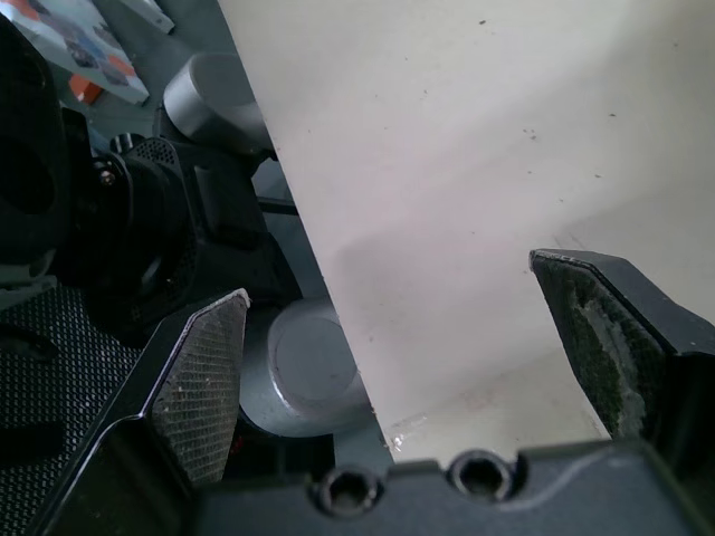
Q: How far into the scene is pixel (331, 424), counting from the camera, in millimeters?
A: Pixel (331, 424) sits about 290 mm away.
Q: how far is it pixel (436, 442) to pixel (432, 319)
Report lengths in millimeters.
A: Approximately 35 mm.
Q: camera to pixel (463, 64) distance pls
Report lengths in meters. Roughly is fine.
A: The depth is 0.15 m.
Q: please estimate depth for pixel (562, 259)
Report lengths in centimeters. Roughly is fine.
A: 9 cm.
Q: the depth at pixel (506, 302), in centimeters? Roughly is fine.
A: That's 13 cm.
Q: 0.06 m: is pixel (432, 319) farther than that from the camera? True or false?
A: true
